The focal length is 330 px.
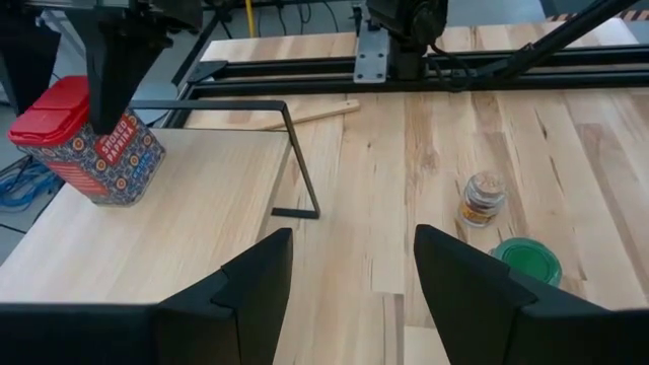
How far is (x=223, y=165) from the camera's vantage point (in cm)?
27.8

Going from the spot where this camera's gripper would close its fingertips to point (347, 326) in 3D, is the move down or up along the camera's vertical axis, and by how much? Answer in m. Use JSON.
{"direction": "down", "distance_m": 0.122}

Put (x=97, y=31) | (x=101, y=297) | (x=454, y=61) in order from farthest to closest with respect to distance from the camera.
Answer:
(x=454, y=61) → (x=101, y=297) → (x=97, y=31)

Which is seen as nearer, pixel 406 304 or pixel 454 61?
pixel 406 304

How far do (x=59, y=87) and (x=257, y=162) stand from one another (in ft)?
0.491

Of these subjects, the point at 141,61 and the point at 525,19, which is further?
the point at 525,19

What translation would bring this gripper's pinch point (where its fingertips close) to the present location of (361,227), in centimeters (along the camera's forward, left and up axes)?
(28.1, -3.1, -3.0)

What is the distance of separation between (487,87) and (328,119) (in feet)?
0.808

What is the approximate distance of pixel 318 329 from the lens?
0.330 m

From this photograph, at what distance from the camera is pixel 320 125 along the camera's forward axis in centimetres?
50.3

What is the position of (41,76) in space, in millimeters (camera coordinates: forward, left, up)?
(242, 212, 81)

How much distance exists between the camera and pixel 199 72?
594 millimetres

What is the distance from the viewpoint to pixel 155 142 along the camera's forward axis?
0.287m

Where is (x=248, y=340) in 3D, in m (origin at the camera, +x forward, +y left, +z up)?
(0.065, 0.015, -0.031)

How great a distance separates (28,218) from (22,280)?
1.697m

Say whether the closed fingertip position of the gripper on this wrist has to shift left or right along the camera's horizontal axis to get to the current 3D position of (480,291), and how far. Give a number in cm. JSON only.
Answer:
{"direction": "right", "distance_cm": 2.2}

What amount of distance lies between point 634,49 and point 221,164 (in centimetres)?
61.0

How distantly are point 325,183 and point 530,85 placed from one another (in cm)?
34.0

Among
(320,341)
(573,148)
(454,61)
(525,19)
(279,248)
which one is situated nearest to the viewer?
(279,248)

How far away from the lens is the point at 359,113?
1.662ft

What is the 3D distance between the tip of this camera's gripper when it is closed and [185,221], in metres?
0.183

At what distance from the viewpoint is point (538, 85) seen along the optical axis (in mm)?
481

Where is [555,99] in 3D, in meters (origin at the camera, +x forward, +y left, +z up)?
(0.469, -0.329, 0.124)

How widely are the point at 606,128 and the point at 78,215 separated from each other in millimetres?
603

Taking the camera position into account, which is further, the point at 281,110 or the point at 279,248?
the point at 281,110

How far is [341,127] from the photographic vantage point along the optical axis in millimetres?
494

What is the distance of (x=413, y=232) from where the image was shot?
1.241ft
